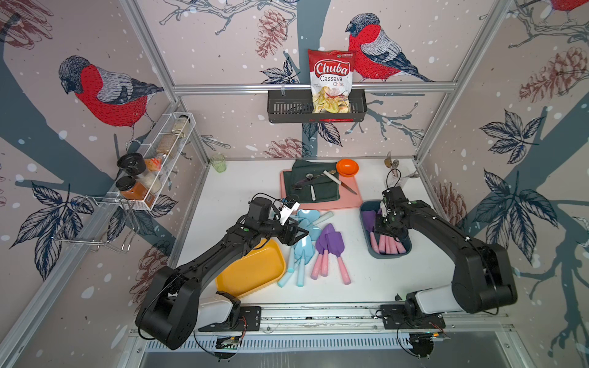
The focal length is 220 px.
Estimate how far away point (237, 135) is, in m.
1.17
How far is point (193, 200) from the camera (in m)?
1.13
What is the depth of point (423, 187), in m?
1.11
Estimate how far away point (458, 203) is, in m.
0.97
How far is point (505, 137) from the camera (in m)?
0.74
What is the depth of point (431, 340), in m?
0.70
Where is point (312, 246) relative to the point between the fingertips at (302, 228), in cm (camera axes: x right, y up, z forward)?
3.9, -9.1, 8.3
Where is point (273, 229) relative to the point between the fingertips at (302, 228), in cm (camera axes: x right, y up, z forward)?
-9.4, 1.8, -9.5
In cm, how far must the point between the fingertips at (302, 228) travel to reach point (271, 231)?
14.1
